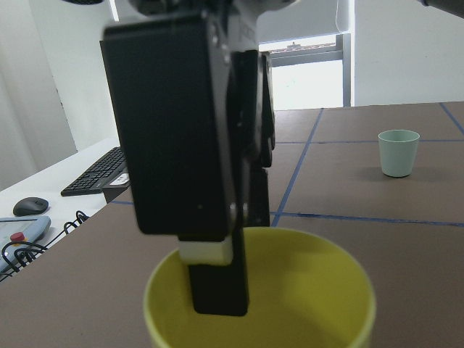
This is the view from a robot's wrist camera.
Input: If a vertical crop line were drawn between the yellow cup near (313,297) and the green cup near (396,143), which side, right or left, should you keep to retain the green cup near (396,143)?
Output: Right.
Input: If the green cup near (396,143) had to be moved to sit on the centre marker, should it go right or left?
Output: Left.
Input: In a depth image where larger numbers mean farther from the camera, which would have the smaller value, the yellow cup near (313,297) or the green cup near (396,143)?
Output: The yellow cup.
